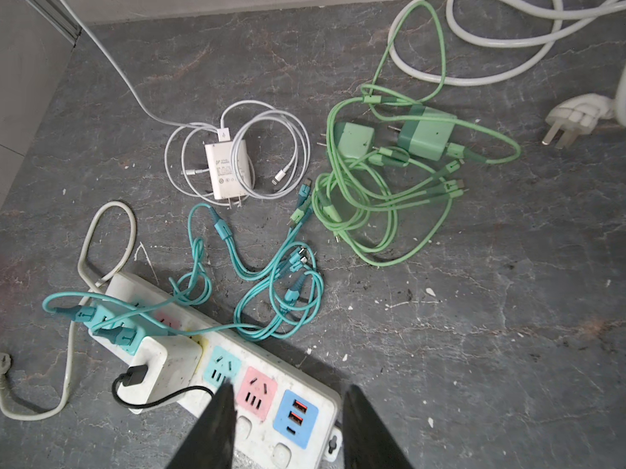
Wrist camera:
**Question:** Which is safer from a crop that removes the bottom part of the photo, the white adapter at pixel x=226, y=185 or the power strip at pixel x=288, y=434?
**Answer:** the white adapter

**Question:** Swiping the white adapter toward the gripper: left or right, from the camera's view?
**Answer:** right

